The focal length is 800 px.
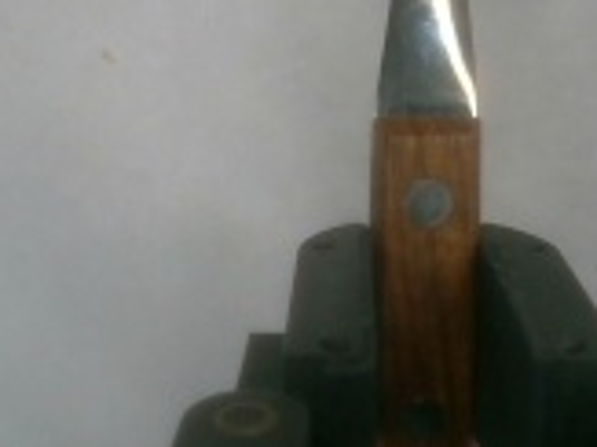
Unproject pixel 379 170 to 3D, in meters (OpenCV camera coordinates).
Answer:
(0.009, -0.005, 0.083)

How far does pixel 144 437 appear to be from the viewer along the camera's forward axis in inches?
5.72

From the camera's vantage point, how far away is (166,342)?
0.145 meters

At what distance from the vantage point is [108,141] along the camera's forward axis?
0.486ft

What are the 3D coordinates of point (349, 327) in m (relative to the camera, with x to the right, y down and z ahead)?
(0.005, 0.010, 0.076)

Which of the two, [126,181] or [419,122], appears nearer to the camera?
[419,122]

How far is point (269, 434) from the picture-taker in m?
0.066

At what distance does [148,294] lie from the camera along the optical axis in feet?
0.480

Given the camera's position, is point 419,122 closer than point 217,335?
Yes

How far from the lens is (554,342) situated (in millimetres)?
69

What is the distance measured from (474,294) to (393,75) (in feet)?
0.082

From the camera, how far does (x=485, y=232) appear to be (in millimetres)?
88

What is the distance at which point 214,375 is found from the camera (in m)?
0.144

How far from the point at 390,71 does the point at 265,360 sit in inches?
1.33

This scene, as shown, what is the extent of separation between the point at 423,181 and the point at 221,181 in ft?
0.227

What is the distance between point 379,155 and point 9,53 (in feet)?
0.314

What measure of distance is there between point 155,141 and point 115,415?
0.050 m

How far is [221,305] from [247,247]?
1.1 centimetres

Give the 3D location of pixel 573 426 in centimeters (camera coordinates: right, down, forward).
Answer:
(2.4, 1.8, 6.8)

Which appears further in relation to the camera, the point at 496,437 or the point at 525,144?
the point at 525,144

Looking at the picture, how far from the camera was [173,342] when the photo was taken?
0.145m
